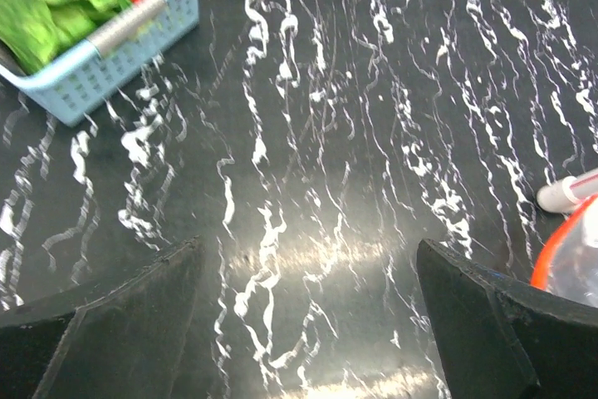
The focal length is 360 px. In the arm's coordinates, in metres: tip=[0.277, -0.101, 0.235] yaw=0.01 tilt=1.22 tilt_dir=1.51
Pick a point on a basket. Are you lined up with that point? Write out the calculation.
Basket: at (71, 87)
Where the gripper would land if it went straight down: (266, 294)
Error right in the picture ≈ -0.188 m
Error up in the picture ≈ 0.171 m
Picture right, in the arm's axes = (cos(yaw), sin(yaw)) = (cos(0.01), sin(0.01)) = (1.000, 0.010)
Picture up, in the arm's axes = (-sin(yaw), cos(yaw)) = (-0.010, 1.000)
Move = error right · picture right + error up · picture up = -0.188 · (1.000, 0.010) + 0.171 · (-0.010, 1.000) = (-0.190, 0.169) m
New position = tip + move = (0.277, -0.101) + (-0.190, 0.169) = (0.087, 0.068) m
Distance to move = √((-0.190)² + 0.169²) = 0.254 m
Lined up (within 0.02 m)? 0.254 ≥ 0.02, so no
